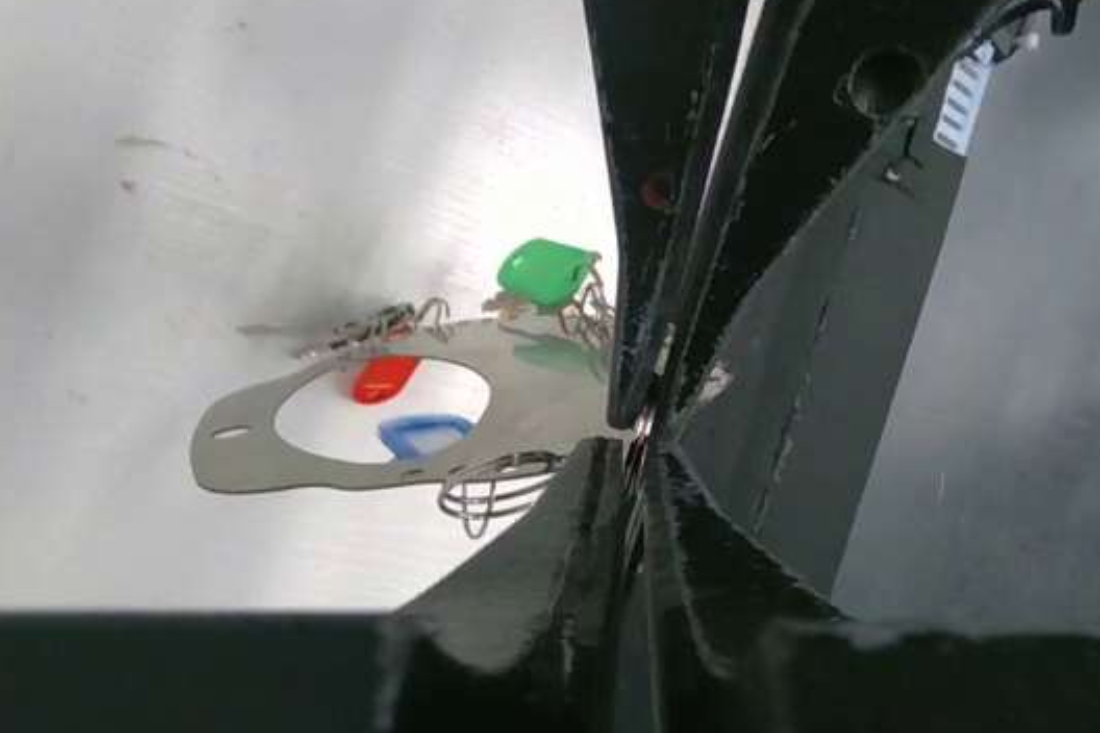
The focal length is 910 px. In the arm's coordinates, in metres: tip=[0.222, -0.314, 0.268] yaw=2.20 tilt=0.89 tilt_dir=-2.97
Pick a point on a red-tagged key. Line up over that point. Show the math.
Red-tagged key: pixel (388, 371)
Where the gripper would land: (349, 337)
Error right in the picture ≈ 0.014 m
Error up in the picture ≈ -0.014 m
Picture right, in the arm's axes = (cos(yaw), sin(yaw)) = (cos(2.20), sin(2.20)) = (-0.589, 0.808)
Picture up, in the arm's axes = (-sin(yaw), cos(yaw)) = (-0.808, -0.589)
Move = error right · picture right + error up · picture up = 0.014 · (-0.589, 0.808) + (-0.014) · (-0.808, -0.589) = (0.003, 0.020) m
New position = tip + move = (0.222, -0.314) + (0.003, 0.020) = (0.225, -0.294) m
Distance to move = √(0.003² + 0.020²) = 0.02022 m
Lined up to begin with (within 0.02 m)? 0.02022 ≥ 0.02, so no
